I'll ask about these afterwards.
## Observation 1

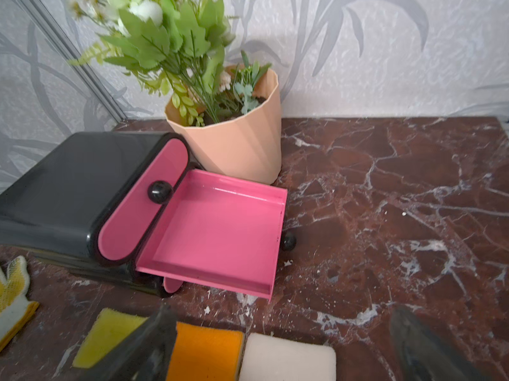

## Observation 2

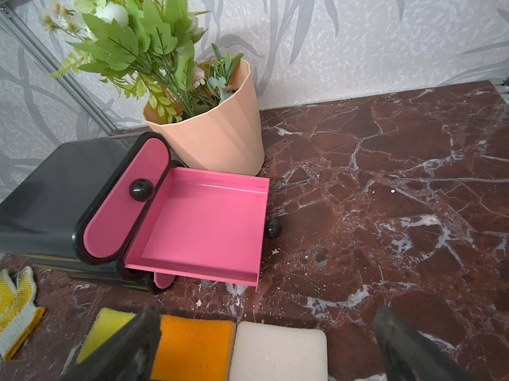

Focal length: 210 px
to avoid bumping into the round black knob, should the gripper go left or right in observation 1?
right
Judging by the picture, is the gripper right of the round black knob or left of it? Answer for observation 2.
right
